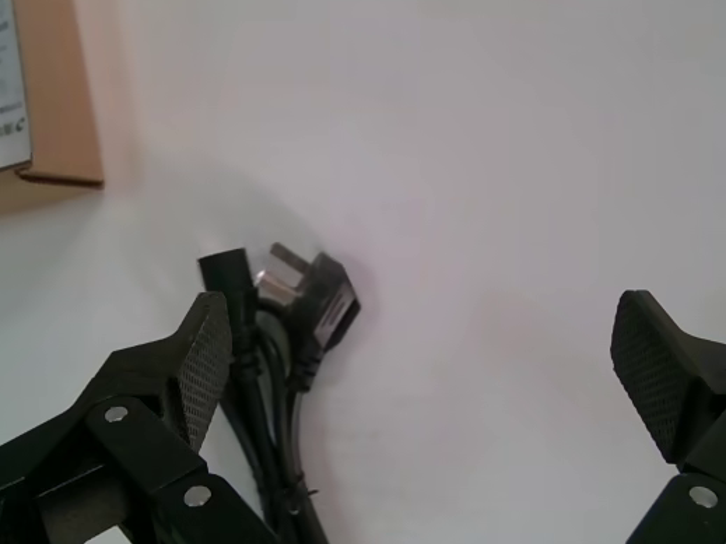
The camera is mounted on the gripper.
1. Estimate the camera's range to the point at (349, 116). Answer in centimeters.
around 29.1 centimeters
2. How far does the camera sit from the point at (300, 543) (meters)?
around 0.260 meters
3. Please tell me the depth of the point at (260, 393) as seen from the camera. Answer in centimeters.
around 26.3 centimeters
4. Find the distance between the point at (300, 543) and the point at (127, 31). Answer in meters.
around 0.268 meters
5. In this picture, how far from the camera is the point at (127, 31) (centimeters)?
around 32.3 centimeters
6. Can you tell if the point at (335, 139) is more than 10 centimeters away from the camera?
yes
